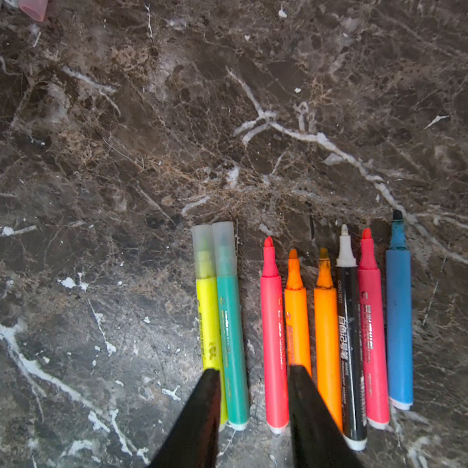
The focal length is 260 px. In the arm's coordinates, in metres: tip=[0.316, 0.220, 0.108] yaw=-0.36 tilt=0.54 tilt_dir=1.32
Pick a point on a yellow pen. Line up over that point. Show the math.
Yellow pen: pixel (209, 316)
Going straight down, the gripper lands at: (263, 320)
Gap right in the image ≈ -0.036 m
Gap up in the image ≈ 0.002 m
Image right, in the arm's axes = (cos(yaw), sin(yaw)) = (cos(-0.36), sin(-0.36)) = (0.936, -0.352)
Image up, in the arm's axes = (-sin(yaw), cos(yaw)) = (0.352, 0.936)
Move = gap right * image right + gap up * image up = -0.036 * (0.936, -0.352) + 0.002 * (0.352, 0.936) = (-0.033, 0.015) m
New position = tip + move = (0.316, 0.220) + (-0.033, 0.015) = (0.283, 0.235) m
Length of the move = sqrt((-0.033)^2 + 0.015^2) = 0.036 m
Lined up already (within 0.02 m)? 0.036 >= 0.02, so no
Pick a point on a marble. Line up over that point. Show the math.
Marble: pixel (449, 121)
Going straight down, the gripper lands at: (263, 320)
Gap right in the image ≈ 0.134 m
Gap up in the image ≈ 0.133 m
Image right, in the arm's axes = (cos(yaw), sin(yaw)) = (cos(-0.36), sin(-0.36)) = (0.936, -0.352)
Image up, in the arm's axes = (-sin(yaw), cos(yaw)) = (0.352, 0.936)
Move = gap right * image right + gap up * image up = 0.134 * (0.936, -0.352) + 0.133 * (0.352, 0.936) = (0.172, 0.077) m
New position = tip + move = (0.316, 0.220) + (0.172, 0.077) = (0.488, 0.297) m
Length of the move = sqrt(0.172^2 + 0.077^2) = 0.188 m
Lined up already (within 0.02 m)? 0.188 >= 0.02, so no
